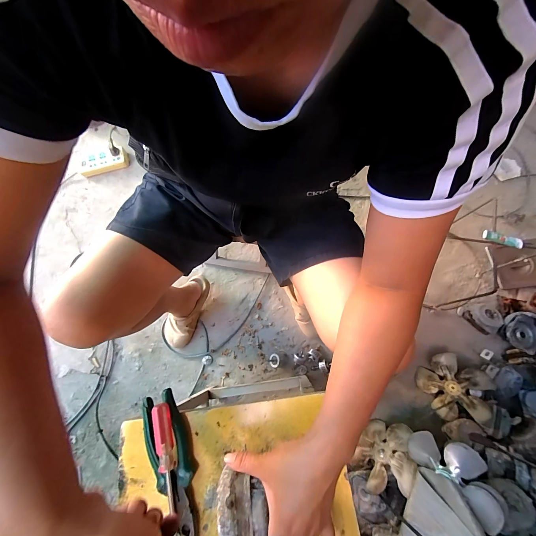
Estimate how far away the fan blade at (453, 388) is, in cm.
72.6
